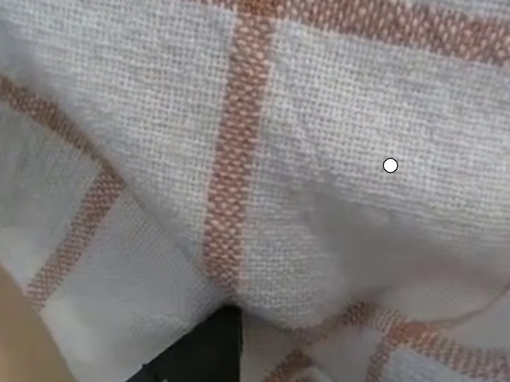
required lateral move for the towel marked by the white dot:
Right.
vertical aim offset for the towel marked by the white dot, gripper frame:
1.4 inches up.
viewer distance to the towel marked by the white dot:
3.7 inches.
